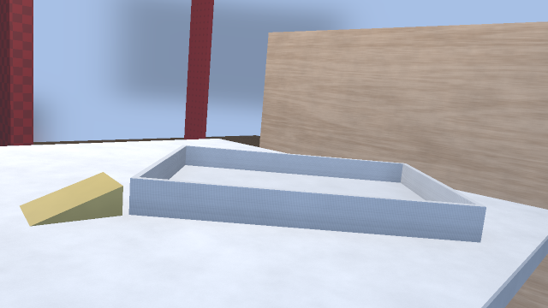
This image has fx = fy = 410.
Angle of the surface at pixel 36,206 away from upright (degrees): 69°
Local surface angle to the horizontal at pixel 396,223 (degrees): 90°
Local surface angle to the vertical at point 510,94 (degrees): 0°
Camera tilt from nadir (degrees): 81°
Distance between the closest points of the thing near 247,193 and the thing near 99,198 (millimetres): 7 millimeters
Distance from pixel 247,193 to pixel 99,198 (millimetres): 160 millimeters
